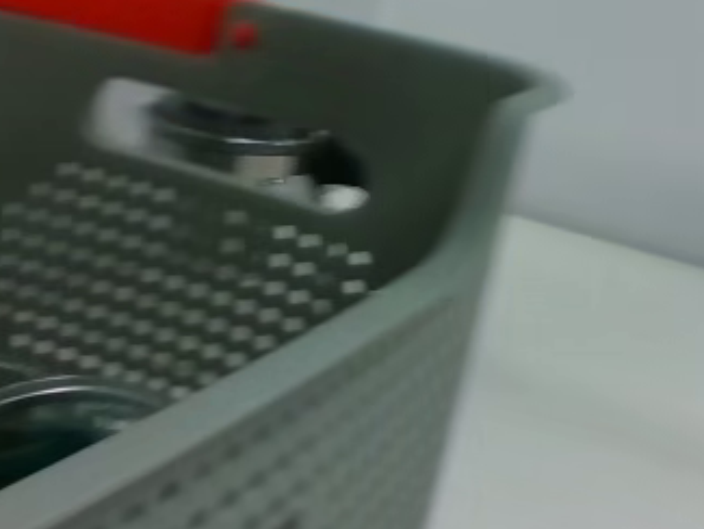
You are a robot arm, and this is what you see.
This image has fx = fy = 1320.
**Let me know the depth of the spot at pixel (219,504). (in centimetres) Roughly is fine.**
Around 25 cm.

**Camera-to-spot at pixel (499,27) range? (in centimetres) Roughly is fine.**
Depth: 94 cm.

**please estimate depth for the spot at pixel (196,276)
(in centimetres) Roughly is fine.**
The spot at pixel (196,276) sits about 47 cm away.

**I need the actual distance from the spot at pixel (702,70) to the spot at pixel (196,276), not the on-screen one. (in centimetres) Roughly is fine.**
About 53 cm, straight-line.

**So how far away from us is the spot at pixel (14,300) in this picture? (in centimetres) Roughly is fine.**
Around 49 cm.

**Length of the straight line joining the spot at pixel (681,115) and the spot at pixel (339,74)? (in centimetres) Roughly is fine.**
Best guess: 53 cm.

